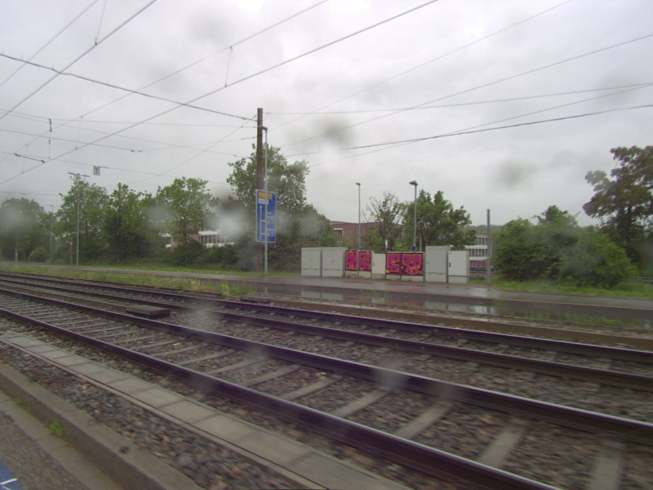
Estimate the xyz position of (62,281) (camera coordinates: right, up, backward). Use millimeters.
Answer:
(-14502, -1930, -21388)

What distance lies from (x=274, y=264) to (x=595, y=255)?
30972 mm

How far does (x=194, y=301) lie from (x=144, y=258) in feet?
155

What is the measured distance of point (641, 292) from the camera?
525 inches

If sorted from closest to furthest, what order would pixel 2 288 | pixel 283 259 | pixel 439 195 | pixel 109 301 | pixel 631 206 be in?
pixel 109 301
pixel 2 288
pixel 631 206
pixel 439 195
pixel 283 259

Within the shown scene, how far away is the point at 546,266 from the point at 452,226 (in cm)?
1602

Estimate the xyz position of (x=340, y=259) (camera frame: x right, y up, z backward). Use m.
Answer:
(0.72, -0.75, -22.43)

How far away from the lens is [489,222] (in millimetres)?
17744

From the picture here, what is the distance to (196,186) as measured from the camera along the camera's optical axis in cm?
4827

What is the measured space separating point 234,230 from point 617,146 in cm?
3296

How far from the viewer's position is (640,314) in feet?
36.1

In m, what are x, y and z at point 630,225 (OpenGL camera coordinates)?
(21.71, 1.40, -30.81)

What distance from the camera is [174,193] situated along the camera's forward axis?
47200 millimetres

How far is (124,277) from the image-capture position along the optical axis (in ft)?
60.9

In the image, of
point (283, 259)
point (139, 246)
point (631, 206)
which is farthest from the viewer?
point (139, 246)

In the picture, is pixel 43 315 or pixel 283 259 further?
pixel 283 259

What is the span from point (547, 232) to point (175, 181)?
4340 centimetres

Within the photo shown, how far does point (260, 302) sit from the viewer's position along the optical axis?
1214 cm

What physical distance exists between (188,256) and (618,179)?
4320 centimetres

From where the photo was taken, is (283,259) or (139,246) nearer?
(283,259)

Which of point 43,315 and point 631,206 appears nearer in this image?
point 43,315

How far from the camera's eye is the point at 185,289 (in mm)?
14420

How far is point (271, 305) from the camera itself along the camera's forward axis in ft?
38.1
